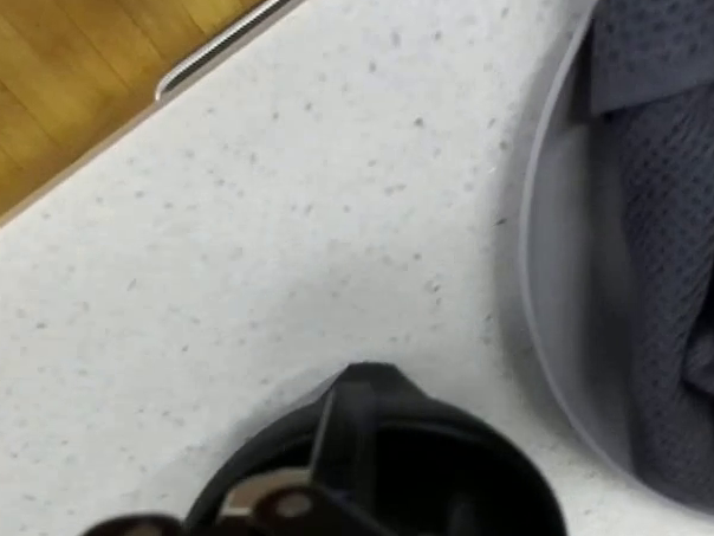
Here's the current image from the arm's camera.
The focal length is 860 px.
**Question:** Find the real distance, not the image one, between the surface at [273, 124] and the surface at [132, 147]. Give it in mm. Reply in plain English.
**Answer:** approx 42mm

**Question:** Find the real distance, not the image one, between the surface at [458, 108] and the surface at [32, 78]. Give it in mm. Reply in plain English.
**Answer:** approx 964mm

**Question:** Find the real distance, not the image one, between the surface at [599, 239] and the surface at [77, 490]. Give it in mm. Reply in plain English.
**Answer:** approx 202mm

